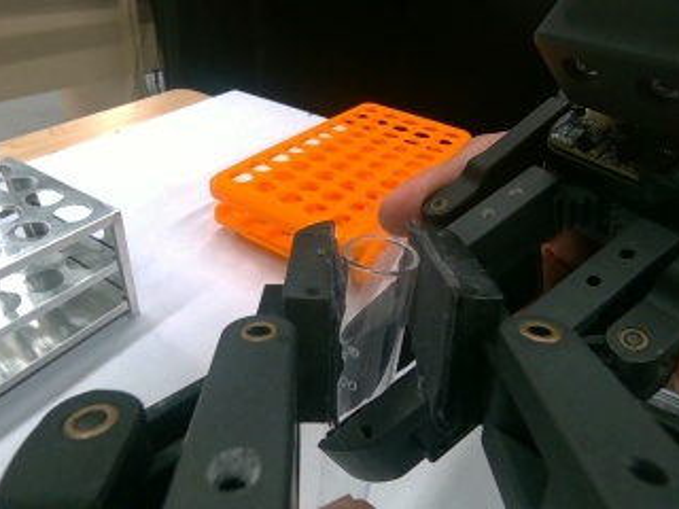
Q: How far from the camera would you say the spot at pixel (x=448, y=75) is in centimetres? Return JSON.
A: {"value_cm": 107.3}
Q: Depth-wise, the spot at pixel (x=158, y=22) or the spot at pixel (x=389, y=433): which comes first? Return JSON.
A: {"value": "spot at pixel (x=389, y=433)"}
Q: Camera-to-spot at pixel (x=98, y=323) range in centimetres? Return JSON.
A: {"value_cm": 25.7}
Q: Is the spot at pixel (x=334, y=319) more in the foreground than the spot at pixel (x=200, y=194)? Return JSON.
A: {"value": true}
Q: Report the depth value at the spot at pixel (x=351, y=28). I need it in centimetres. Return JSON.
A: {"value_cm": 116.7}
